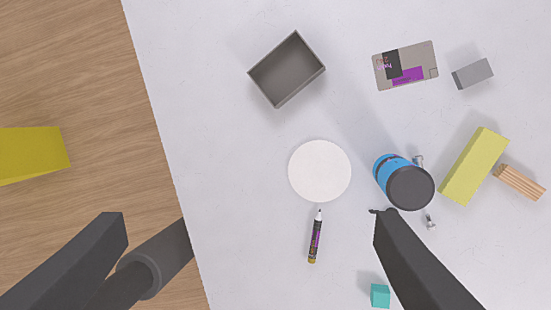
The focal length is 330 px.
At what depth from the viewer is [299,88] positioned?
474 millimetres

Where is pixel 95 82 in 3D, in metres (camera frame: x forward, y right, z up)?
(1.265, -0.697, 0.282)

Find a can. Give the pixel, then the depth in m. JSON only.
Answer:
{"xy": [404, 182], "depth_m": 0.367}

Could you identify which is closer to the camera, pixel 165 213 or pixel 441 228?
pixel 441 228

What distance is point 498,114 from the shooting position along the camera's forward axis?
46.4 cm

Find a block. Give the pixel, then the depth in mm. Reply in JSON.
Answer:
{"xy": [473, 165], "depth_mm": 458}

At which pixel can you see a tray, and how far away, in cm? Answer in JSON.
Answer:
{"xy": [286, 70], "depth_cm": 50.5}

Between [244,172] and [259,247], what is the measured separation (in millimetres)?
129

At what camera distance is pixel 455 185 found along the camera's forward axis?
465mm

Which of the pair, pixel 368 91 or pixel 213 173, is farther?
pixel 213 173

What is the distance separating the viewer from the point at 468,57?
46.3 cm

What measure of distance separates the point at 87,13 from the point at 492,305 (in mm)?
1494

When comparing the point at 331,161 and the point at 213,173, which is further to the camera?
the point at 213,173

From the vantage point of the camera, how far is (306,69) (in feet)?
1.64

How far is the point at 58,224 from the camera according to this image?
136.8 cm

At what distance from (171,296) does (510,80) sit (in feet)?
4.34

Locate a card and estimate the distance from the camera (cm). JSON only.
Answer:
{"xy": [405, 65], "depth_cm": 47.7}

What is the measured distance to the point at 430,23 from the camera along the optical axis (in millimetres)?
466

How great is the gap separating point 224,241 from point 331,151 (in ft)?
0.78

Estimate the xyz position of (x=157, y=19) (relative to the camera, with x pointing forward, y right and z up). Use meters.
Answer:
(0.534, -0.194, 0.222)

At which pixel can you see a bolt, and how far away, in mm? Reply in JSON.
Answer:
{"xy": [430, 222], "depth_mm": 487}

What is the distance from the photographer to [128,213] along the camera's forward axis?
1305mm

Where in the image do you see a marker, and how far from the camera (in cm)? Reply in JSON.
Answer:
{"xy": [315, 238], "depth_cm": 51.7}
